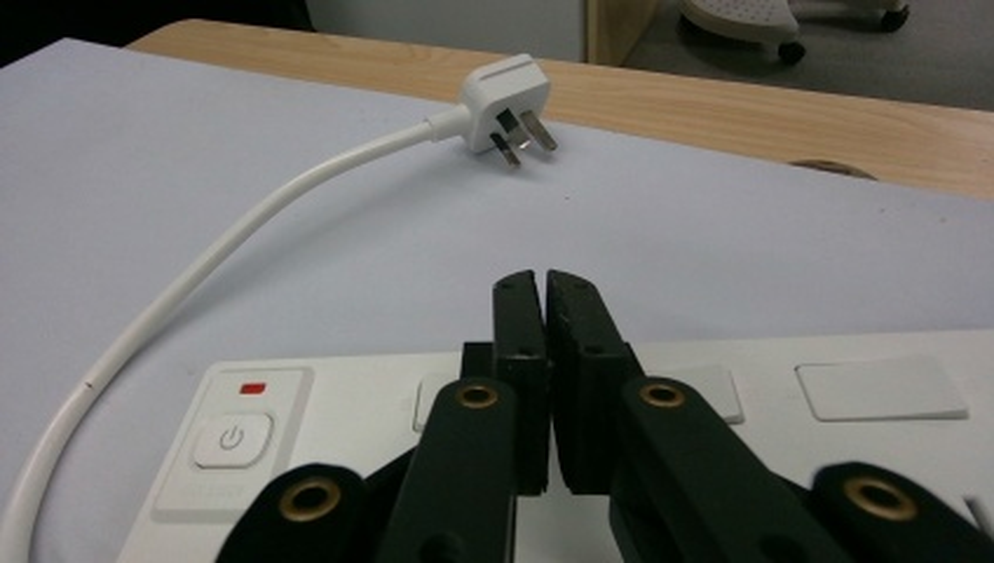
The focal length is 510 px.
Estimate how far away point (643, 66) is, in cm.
149.7
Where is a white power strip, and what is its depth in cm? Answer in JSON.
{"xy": [877, 399], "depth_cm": 10.8}
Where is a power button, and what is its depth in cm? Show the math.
Location: (233, 439)
Opposite edges: (233, 416), (233, 467)
Size in pixels = 467 - 416 = 51 px
True size ≈ 1.3 cm
Distance = focal length * true size / size in pixels = 510 * 1.3 / 51 = 13.0 cm
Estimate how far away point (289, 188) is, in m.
0.186
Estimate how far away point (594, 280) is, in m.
0.173
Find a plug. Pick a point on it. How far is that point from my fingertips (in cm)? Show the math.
Where the fingertips would meet: at (536, 311), depth ≈ 11.2 cm
Plug: at (505, 87), depth ≈ 20.1 cm
Ahead = object depth - fingertip depth = 20.1 - 11.2 = 8.9 cm
Right of the fingertips ≈ -0.5 cm
Down from the fingertips ≈ -8.3 cm
Distance = sqrt(ahead^2 + right^2 + down^2) = sqrt(8.9^2 + (-0.5)^2 + (-8.3)^2) = 12.2 cm
